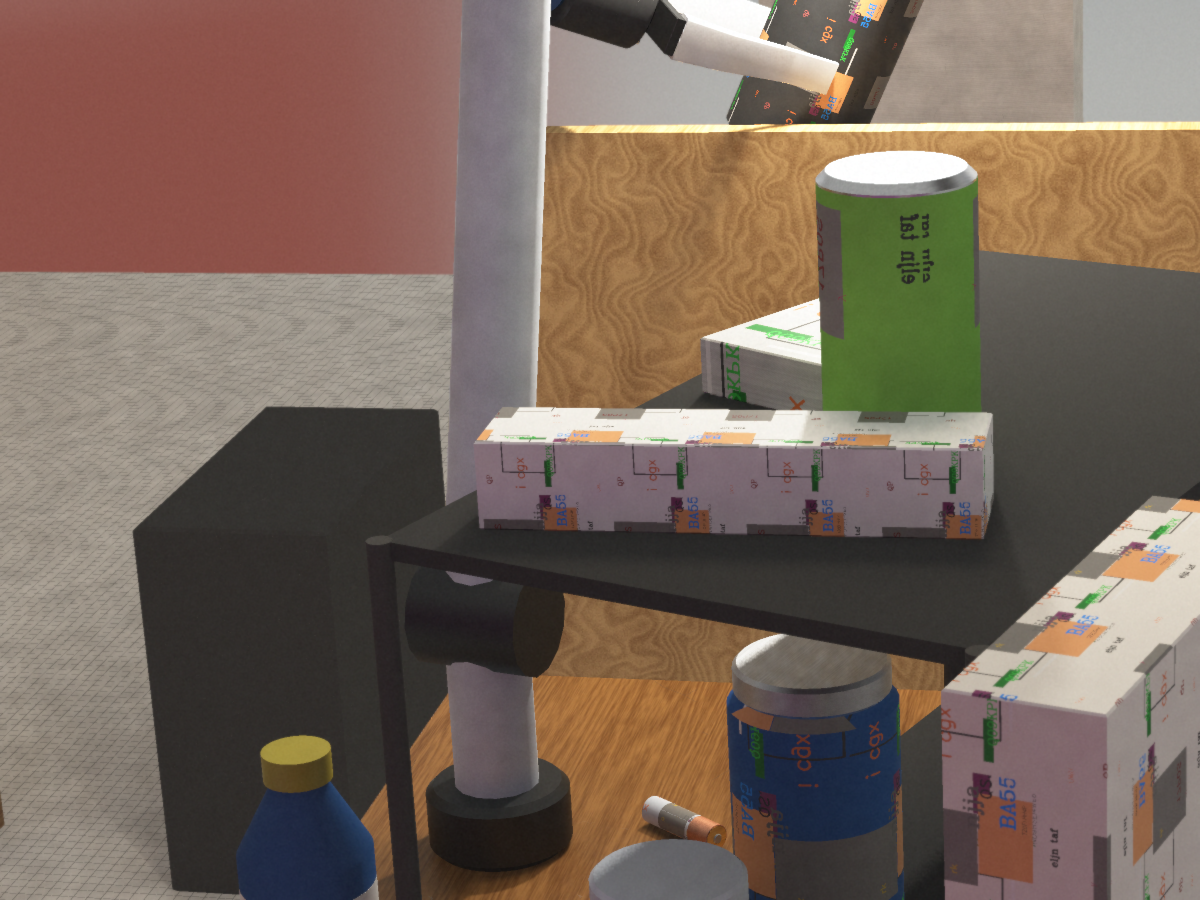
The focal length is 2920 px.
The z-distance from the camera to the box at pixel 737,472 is 1.14 metres.
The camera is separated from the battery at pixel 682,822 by 1.48 metres.
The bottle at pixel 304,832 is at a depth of 1.24 metres.
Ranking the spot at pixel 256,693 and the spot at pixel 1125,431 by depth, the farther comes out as the spot at pixel 256,693.
